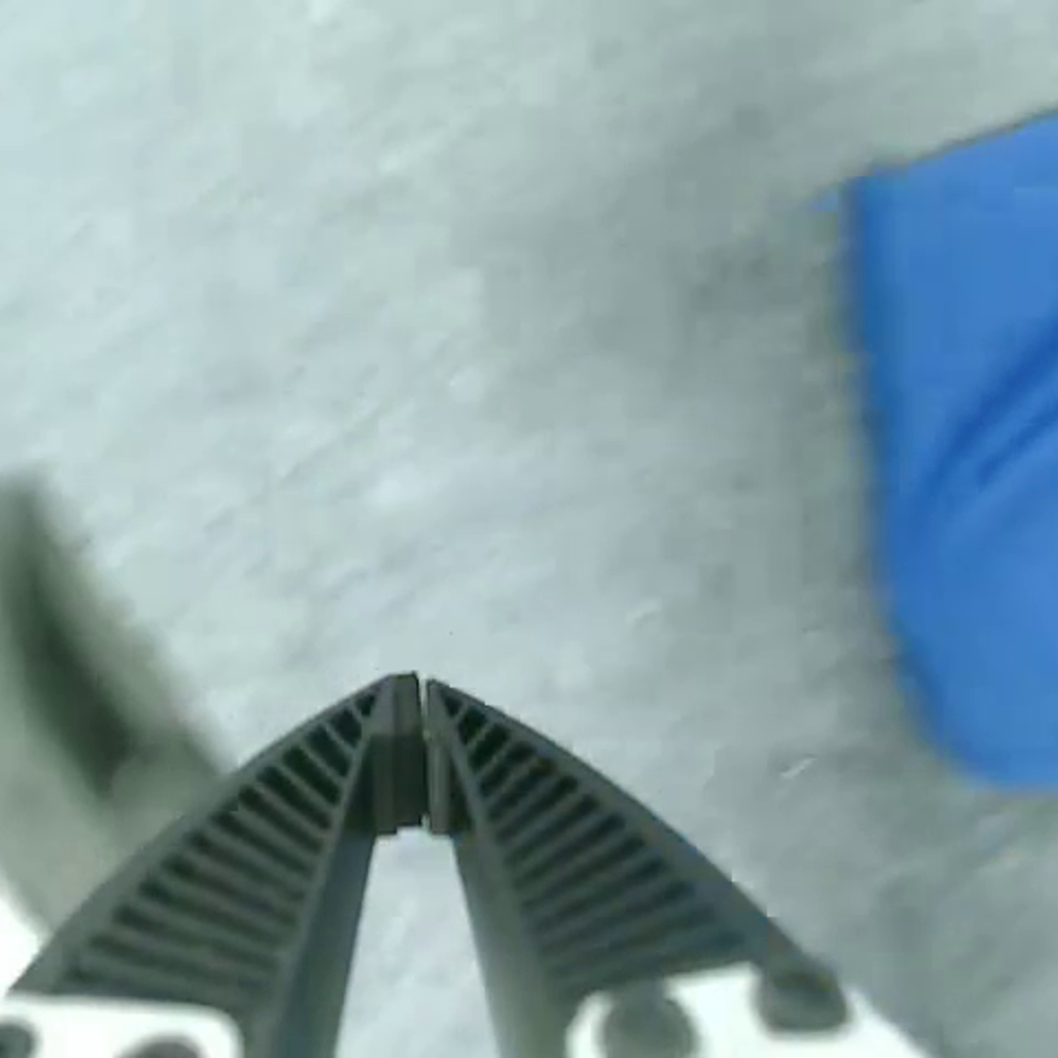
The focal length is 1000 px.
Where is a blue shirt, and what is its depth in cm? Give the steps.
Position in the image: (1034, 505)
Edge pixels: (1017, 131), (1017, 785)
Size in pixels = 785 − 131 = 654 px
Physical size ≈ 15.8 cm
Distance from the camera = focal length × physical size / size in pixels = 1000 × 15.8 / 654 = 24.2 cm
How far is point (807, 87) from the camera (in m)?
0.22
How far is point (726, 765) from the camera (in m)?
0.26
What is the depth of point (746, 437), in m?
0.24
